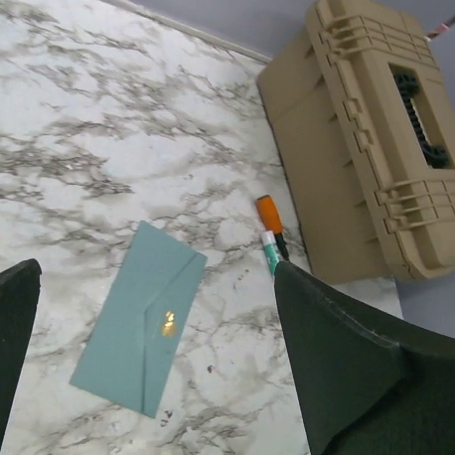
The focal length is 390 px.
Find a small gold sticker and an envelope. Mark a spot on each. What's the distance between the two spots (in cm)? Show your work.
Small gold sticker: pixel (168, 331), depth ≈ 50.0 cm
Envelope: pixel (124, 366), depth ≈ 45.9 cm
Gap across the image ≈ 5.9 cm
Depth gap = 50.0 − 45.9 = 4.1 cm
Total distance = √(gap across the image² + depth gap²) = √(5.9² + 4.1²) = 7.2 cm
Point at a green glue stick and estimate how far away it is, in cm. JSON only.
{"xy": [269, 246], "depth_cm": 61.8}
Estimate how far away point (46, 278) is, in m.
0.448
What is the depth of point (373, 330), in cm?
8.2
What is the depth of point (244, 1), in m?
0.683
